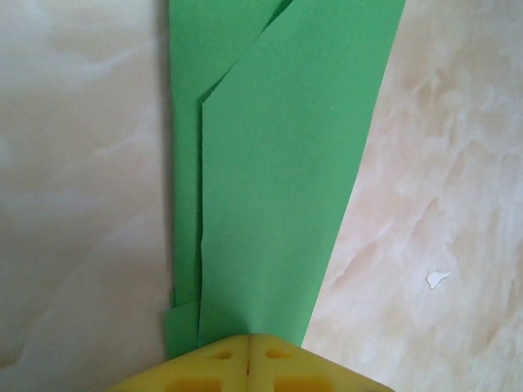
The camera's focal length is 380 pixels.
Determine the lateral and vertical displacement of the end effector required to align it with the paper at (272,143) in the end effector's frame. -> 0.6 centimetres to the right; 4.9 centimetres up
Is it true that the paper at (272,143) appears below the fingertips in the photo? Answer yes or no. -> no
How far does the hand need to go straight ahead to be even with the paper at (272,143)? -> approx. 1.4 centimetres
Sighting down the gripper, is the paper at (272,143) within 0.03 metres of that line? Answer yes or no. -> no
